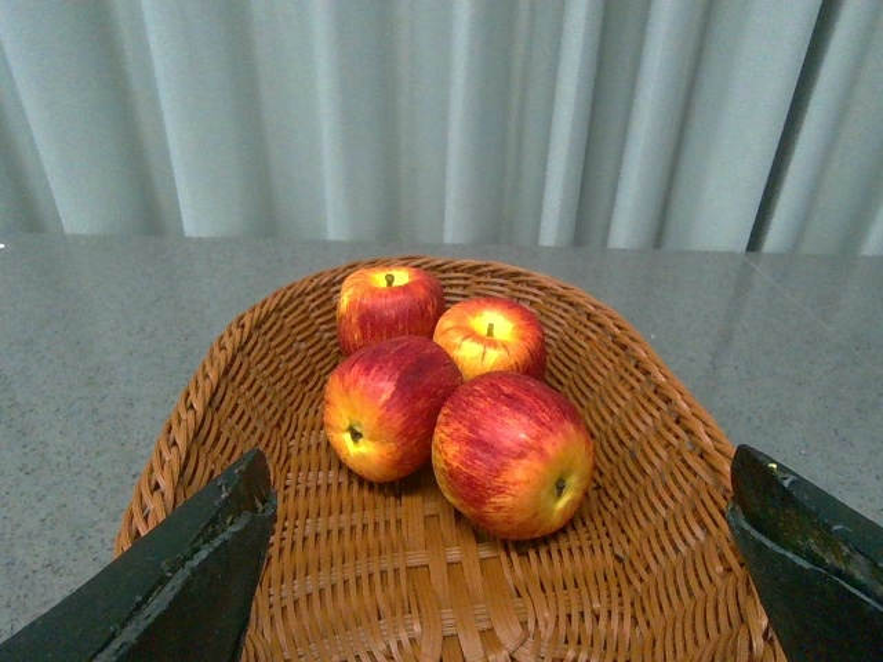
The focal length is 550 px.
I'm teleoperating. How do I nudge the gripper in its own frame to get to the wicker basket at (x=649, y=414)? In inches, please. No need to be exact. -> It's 4 inches right, 4 inches down and 6 inches forward in the gripper's frame.
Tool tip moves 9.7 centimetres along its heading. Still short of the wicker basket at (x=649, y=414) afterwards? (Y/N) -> Y
